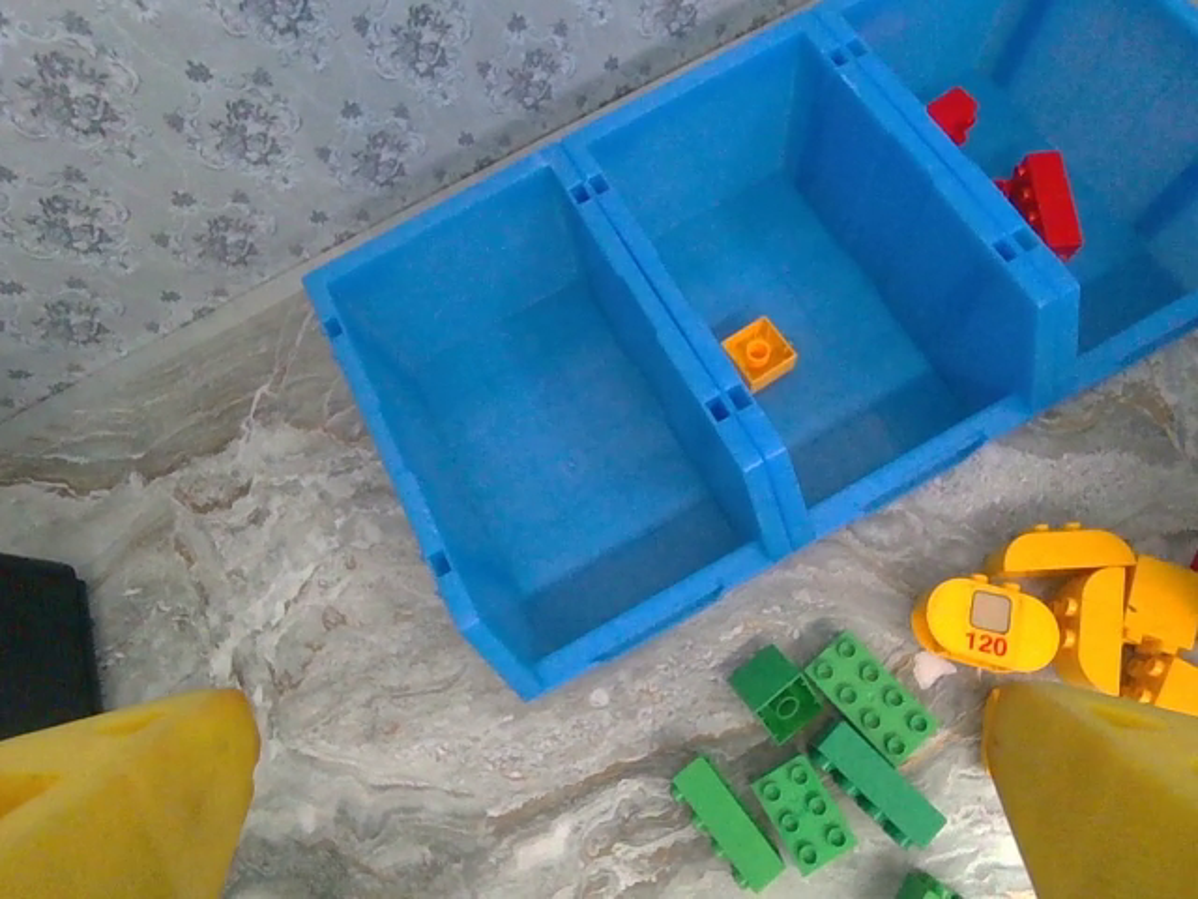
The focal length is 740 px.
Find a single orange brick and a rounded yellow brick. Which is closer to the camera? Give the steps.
Single orange brick: pixel (760, 351), depth ~ 43.6 cm
Rounded yellow brick: pixel (987, 622), depth ~ 36.5 cm
Compare the depths: 36.5 < 43.6
Answer: rounded yellow brick
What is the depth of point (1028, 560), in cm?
37.2
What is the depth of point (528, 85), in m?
0.50
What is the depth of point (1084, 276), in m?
0.44
